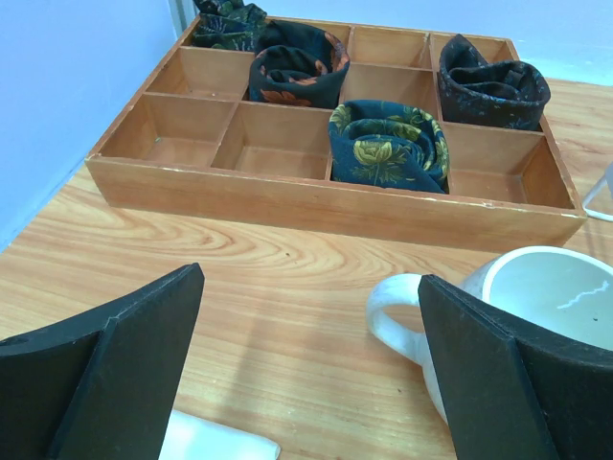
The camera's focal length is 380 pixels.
(1) In the approach direction, what's the distance between the fingertips and the white mug at (556, 287)?
Solution: 0.8in
(2) In the approach direction, what's the distance between the fingertips and the brown wooden compartment tray at (192, 149)?
Solution: 7.6in
(3) Would the gripper have to move left or right to meet the brown wooden compartment tray at (192, 149)?
Solution: left
